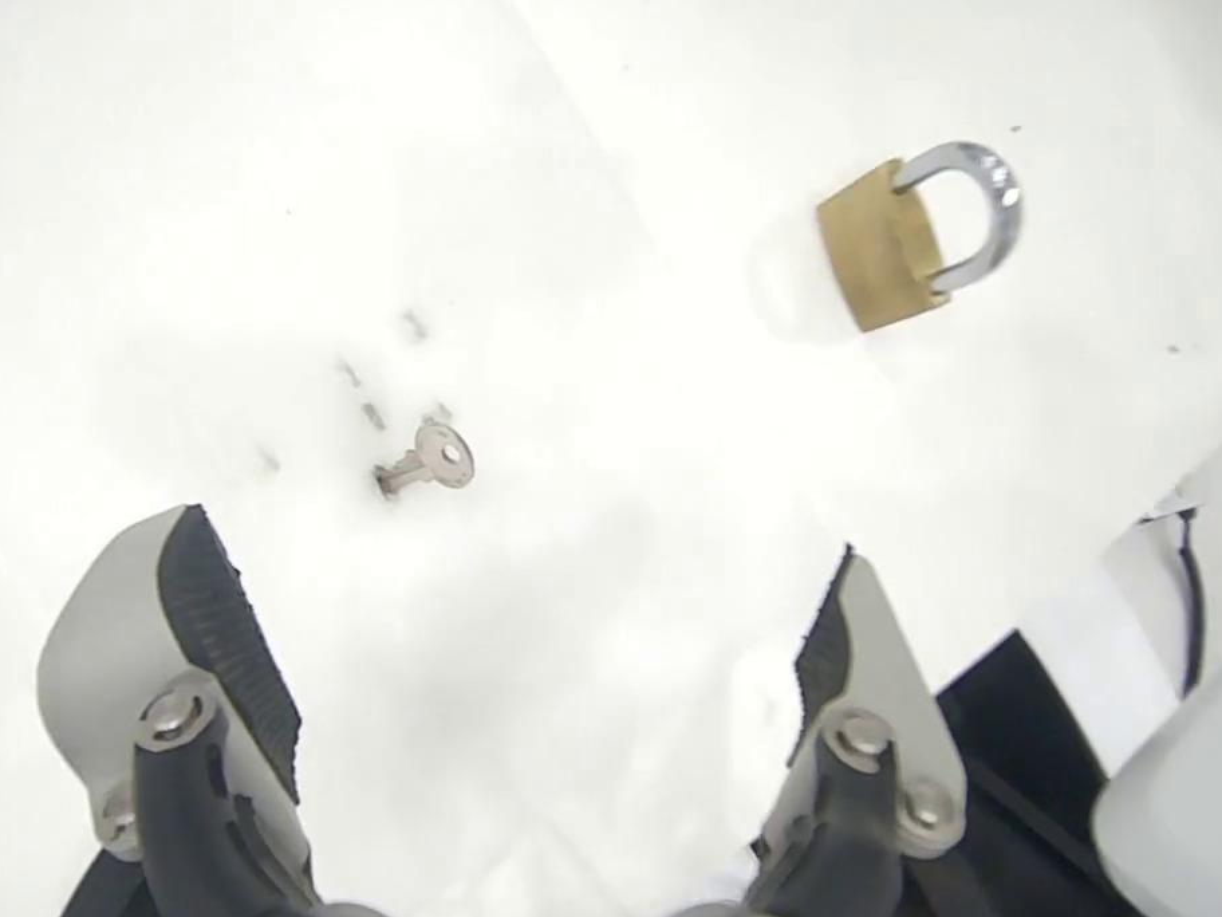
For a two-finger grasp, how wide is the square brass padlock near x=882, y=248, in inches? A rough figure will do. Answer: Approx. 2 in
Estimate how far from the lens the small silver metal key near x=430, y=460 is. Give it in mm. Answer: Approx. 190 mm
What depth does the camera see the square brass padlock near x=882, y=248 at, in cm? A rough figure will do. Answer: Approx. 19 cm
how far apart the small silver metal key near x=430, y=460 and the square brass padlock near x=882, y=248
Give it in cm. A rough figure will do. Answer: Approx. 15 cm
